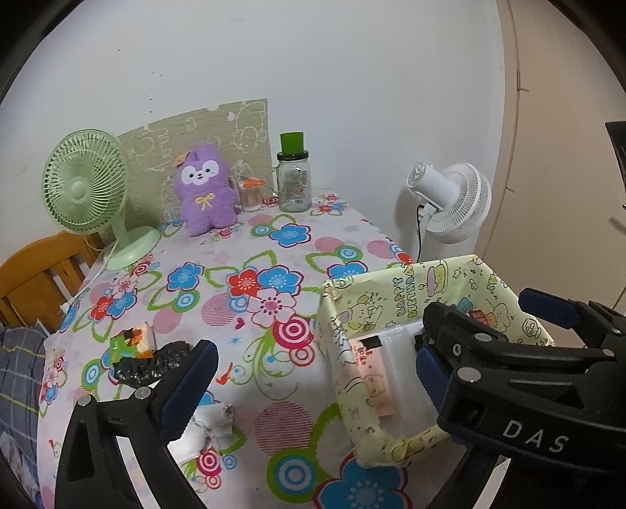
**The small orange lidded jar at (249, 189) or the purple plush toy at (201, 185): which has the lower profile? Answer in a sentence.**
The one that's less tall is the small orange lidded jar.

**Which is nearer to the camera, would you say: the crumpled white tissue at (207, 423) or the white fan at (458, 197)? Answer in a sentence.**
In the comparison between the crumpled white tissue at (207, 423) and the white fan at (458, 197), the closer to the camera is the crumpled white tissue.

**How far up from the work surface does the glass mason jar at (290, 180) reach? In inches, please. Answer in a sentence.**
As it sits, the glass mason jar at (290, 180) is 5.0 inches tall.

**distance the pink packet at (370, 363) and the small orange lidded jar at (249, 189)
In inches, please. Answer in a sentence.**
The small orange lidded jar at (249, 189) lies at a distance from the pink packet at (370, 363) of about 18.9 inches.

